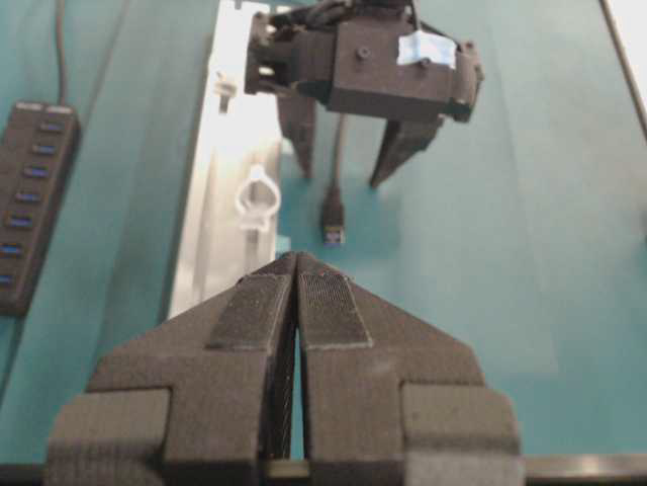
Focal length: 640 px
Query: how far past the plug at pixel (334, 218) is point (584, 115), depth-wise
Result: around 10.3 cm
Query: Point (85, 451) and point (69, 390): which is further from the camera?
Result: point (69, 390)
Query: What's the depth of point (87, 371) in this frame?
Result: around 37.4 cm
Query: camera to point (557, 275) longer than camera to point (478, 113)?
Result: no
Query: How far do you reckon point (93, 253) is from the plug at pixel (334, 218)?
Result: around 16.5 cm
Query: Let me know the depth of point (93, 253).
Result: around 41.8 cm
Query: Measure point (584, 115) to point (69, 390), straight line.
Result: around 46.9 cm
